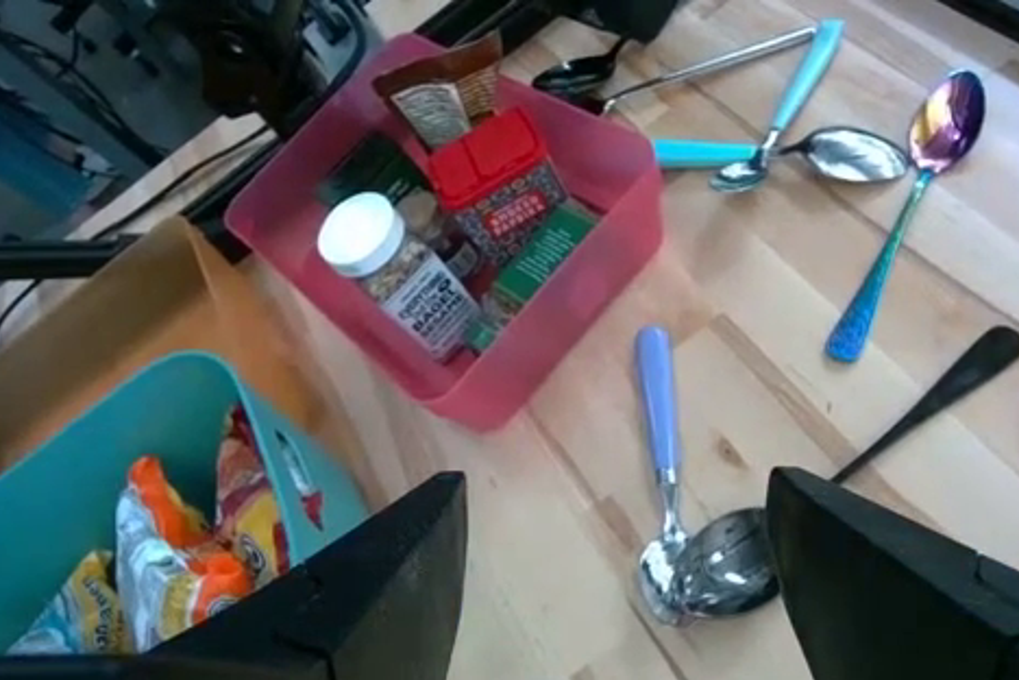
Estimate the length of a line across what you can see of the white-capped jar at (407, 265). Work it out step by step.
Real size: about 3.9 cm
Edges: (374, 299), (426, 247)
Apparent size = sqrt((426 - 374)^2 + (299 - 247)^2) = 74 px
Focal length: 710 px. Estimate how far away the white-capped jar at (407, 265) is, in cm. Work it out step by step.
Distance = focal length * real size / apparent size = 710 * 3.9 / 74 = 37.4 cm
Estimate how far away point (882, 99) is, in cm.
41.5
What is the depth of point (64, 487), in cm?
37.6
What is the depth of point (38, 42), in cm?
135.2
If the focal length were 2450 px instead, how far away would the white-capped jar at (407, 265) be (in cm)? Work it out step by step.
Distance = focal length * real size / apparent size = 2450 * 3.9 / 74 = 129.1 cm
